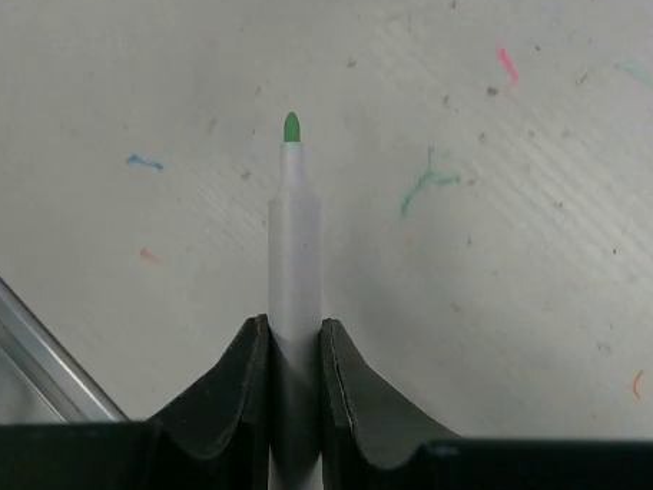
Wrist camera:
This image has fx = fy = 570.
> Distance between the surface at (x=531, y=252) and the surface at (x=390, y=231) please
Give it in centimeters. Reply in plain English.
The distance separating the surface at (x=531, y=252) and the surface at (x=390, y=231) is roughly 4.8 centimeters.
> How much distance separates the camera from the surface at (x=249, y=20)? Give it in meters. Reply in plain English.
The distance from the camera to the surface at (x=249, y=20) is 0.210 meters.
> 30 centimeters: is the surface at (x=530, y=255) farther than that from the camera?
No.
